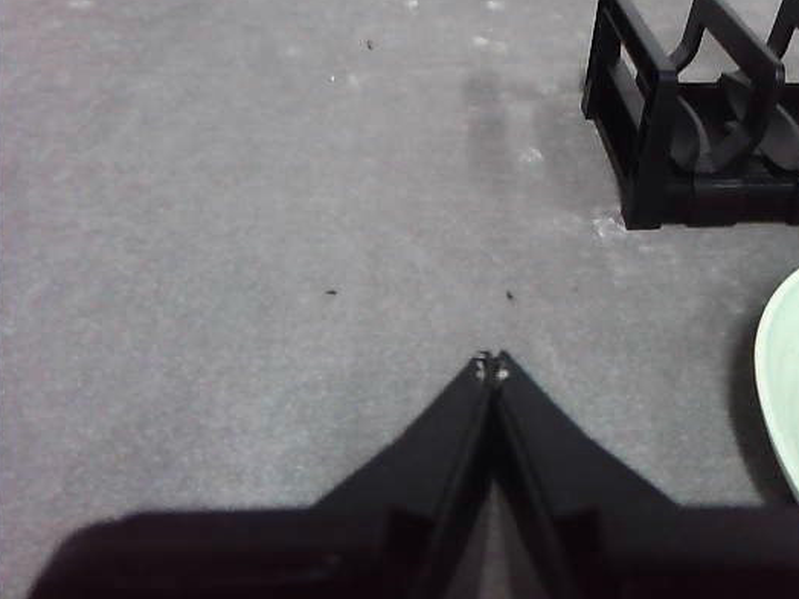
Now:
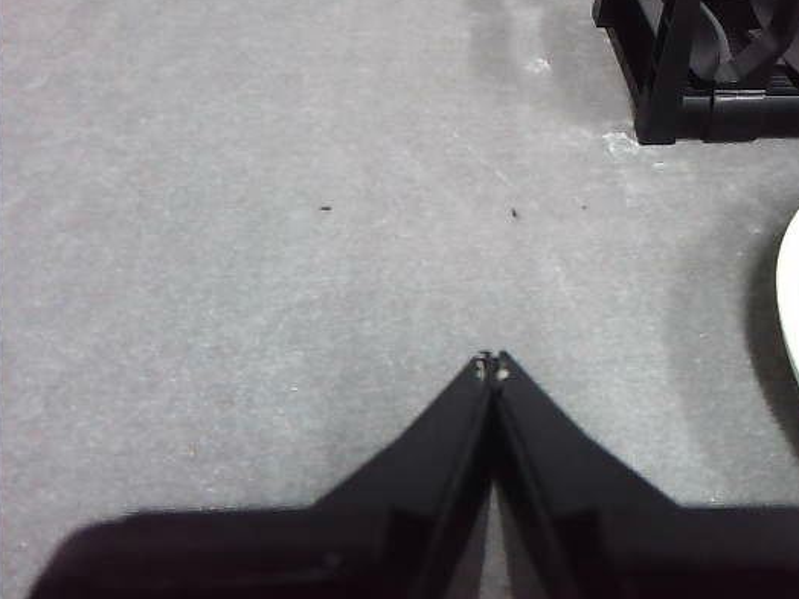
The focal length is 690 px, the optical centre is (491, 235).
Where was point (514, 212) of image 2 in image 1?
[510, 295]
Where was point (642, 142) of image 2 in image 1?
[629, 227]
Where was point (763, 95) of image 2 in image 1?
[739, 183]
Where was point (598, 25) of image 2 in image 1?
[587, 117]
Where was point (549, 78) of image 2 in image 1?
[542, 167]
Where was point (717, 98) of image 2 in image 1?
[697, 186]
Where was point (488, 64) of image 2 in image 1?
[485, 155]
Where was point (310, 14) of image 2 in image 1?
[319, 109]
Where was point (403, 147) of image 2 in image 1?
[405, 233]
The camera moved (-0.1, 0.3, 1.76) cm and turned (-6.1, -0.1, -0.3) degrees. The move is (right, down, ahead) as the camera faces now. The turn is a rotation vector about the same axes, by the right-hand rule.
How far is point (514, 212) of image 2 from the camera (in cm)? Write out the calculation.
In image 1: (510, 295)
Lens distortion: small
Corrected for the turn = (510, 295) rotated by (6.1, 0.1, 0.3) degrees = (511, 221)
Disparity in y = 221 - 212 = 9 px, too small to triangulate
Depth by eye ~ 27.3 cm
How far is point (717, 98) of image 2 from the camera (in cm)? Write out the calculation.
In image 1: (697, 186)
Lens distortion: small
Corrected for the turn = (697, 186) rotated by (6.1, 0.1, 0.3) degrees = (702, 112)
Disparity in x = 702 - 717 = -15 px
Pixels from centre = 702 - 491 = 211 px
Depth = (focal length * move right - pixels from centre * move ahead) / disparity = (690 * (-0.1) - 211 * 1.76) / (-15) = (-69 - 371.36) / (-15) = -440.36 / (-15) = 29.4 cm
